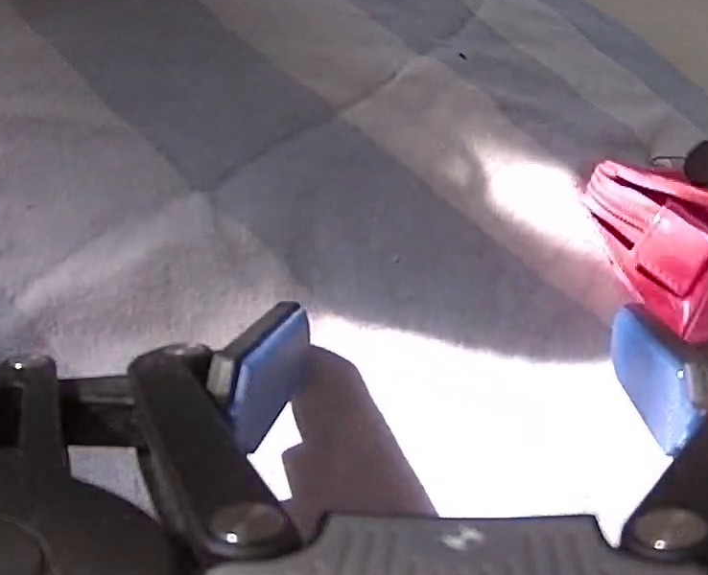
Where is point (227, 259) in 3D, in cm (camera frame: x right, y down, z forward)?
(-3.2, -0.6, 17.8)

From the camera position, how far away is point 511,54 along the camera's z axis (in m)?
0.294

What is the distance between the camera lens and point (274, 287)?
0.585ft

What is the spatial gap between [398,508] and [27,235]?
105mm

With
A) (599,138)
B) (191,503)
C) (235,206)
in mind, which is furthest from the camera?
(599,138)

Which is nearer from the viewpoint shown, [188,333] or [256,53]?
[188,333]

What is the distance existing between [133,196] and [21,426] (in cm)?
10.1

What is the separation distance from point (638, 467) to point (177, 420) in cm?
14.2

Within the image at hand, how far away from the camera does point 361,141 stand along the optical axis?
0.222m

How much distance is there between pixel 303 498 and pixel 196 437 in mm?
69

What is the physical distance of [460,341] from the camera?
0.189 meters

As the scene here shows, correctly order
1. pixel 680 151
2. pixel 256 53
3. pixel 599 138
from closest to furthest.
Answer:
pixel 256 53
pixel 599 138
pixel 680 151

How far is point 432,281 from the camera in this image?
198 millimetres

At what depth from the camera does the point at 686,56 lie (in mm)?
367

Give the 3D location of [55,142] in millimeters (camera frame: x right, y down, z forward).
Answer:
(-80, -35, 176)

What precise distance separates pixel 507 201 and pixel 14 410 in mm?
177

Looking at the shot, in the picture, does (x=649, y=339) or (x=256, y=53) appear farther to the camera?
(x=256, y=53)

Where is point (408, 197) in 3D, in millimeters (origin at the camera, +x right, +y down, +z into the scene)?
(16, -27, 215)

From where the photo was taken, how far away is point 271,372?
127mm

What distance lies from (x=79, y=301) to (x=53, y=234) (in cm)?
1.9

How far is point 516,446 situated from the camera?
0.574 ft

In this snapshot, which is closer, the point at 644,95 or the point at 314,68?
the point at 314,68

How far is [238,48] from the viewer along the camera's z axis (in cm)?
22.6
